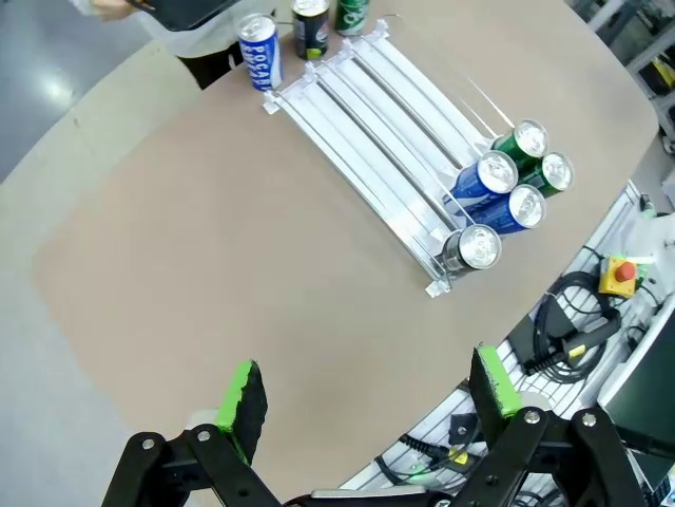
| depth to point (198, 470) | 9.4 centimetres |
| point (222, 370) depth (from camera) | 50.6 centimetres |
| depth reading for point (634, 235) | 67.9 centimetres |
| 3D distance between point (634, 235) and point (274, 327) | 78.9 centimetres |
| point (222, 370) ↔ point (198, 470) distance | 44.0 centimetres |
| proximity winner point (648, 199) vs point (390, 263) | point (390, 263) |
